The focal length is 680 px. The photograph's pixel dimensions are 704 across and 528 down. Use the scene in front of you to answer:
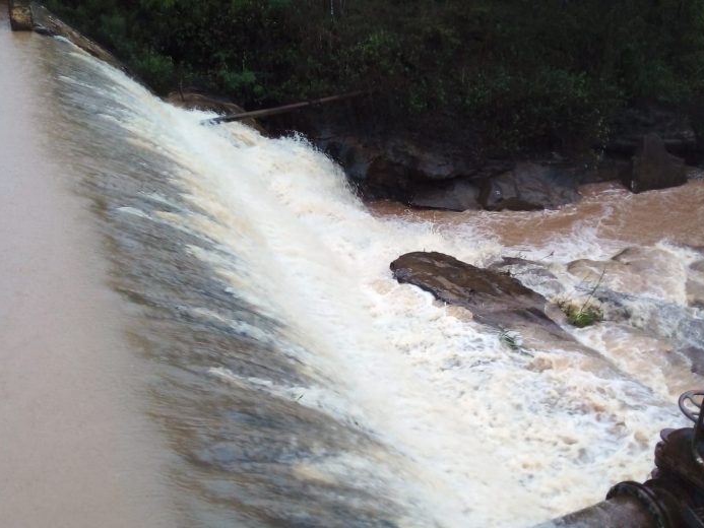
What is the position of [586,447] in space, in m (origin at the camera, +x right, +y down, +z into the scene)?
(1.82, 1.42, 5.31)

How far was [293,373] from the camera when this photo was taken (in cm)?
457

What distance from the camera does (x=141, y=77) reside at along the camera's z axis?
12.4 m

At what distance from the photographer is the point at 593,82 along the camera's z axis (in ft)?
45.3

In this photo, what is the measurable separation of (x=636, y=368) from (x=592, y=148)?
7.99m

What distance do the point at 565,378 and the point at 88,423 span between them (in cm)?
411

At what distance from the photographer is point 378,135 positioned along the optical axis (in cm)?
1302

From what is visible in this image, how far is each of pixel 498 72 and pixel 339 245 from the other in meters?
6.72

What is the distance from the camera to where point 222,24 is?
13866 mm

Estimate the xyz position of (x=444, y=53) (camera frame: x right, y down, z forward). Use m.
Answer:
(1.86, -4.25, 13.78)

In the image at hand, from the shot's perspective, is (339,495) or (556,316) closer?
(339,495)

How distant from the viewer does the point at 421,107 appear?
12920 millimetres

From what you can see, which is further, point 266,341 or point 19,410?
point 266,341

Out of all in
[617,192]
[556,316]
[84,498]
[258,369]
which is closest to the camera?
[84,498]

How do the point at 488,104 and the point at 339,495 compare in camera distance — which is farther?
the point at 488,104

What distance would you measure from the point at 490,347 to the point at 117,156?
4.10 m

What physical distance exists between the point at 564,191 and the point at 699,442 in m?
9.56

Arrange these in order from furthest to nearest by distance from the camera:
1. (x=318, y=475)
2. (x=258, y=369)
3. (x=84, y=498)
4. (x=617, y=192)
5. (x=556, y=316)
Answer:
(x=617, y=192), (x=556, y=316), (x=258, y=369), (x=318, y=475), (x=84, y=498)

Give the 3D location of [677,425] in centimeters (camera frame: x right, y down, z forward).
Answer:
(261, 130, 550)

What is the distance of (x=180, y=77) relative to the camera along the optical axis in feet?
42.3

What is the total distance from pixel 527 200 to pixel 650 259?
9.52 feet

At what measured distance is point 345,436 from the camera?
13.7 feet

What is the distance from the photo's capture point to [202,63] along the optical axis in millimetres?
13963
